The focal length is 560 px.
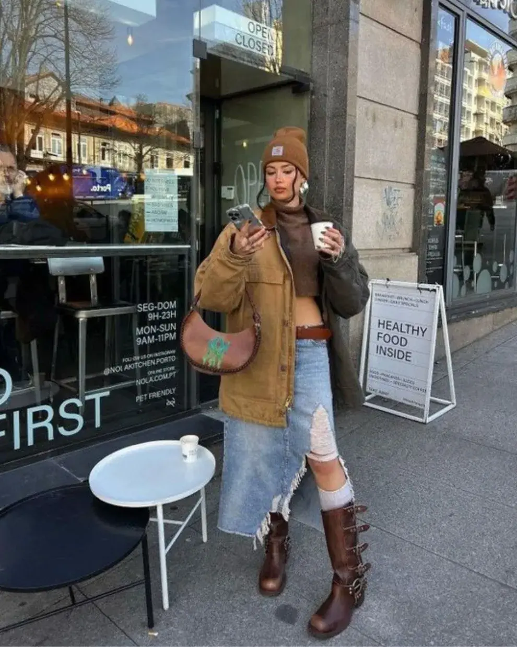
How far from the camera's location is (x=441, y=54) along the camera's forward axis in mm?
5902

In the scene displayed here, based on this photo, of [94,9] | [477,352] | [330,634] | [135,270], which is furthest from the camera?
[477,352]

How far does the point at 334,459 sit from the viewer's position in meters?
2.29

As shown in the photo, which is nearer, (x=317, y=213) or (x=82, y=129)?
(x=317, y=213)

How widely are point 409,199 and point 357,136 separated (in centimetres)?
106

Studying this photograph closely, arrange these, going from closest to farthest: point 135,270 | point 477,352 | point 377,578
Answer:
point 377,578 < point 135,270 < point 477,352

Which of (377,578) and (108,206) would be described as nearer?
(377,578)

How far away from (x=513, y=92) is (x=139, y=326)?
6.45 metres

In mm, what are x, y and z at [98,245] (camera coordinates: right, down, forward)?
(-1101, -539, 3857)

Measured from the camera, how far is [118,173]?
465cm

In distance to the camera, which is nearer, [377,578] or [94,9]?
[377,578]

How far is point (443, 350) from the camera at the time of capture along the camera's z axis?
6.26m

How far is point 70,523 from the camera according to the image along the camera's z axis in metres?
2.15

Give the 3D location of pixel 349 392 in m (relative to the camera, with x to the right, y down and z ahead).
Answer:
(0.40, 0.30, 2.47)

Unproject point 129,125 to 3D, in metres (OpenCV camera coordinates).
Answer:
(-1.13, -1.73, 4.88)

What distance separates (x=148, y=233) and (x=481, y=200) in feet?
16.6

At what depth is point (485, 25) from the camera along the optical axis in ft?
21.5

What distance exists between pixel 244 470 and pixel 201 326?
68 cm

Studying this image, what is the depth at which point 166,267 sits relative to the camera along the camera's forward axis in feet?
13.6

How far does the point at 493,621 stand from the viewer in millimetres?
2277

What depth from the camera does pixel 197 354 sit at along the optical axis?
83.0 inches

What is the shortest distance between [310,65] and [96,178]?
2.10 metres

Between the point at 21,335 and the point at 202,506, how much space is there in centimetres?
186
